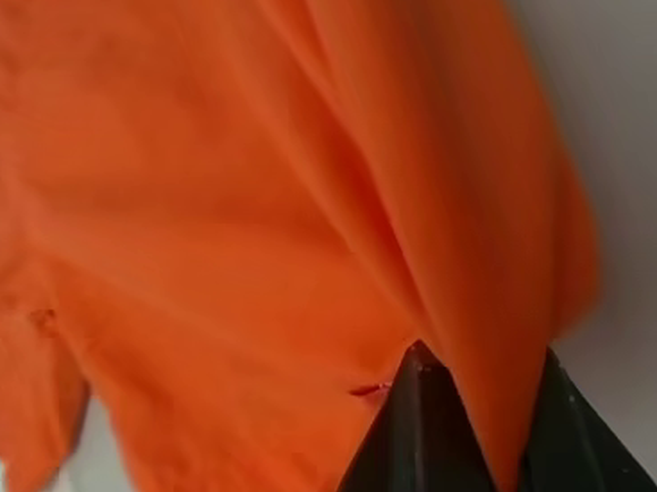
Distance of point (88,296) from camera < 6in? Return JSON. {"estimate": false}
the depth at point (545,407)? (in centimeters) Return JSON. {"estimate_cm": 6.8}
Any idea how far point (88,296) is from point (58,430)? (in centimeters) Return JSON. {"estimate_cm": 6.1}
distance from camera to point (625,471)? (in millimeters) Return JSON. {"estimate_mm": 64}
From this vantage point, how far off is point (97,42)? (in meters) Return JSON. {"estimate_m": 0.185}
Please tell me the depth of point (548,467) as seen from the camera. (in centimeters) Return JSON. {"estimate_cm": 6.3}
